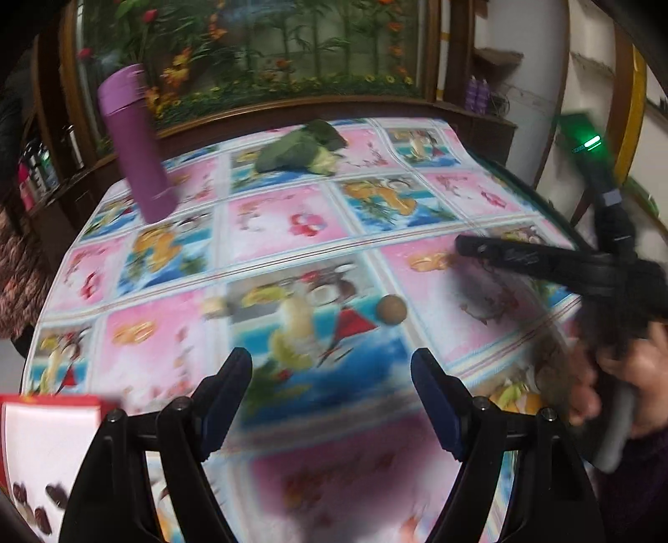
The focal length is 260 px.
How much jaw opening does the round brown fruit require, in cm?
2.6 cm
Along the viewing direction, how far away is the round brown fruit, in cm?
19.8 cm
what depth is the purple bottle at
Use cm.
21.0 cm
Let me know the depth of the green leafy vegetable. Use cm.
33.4 cm
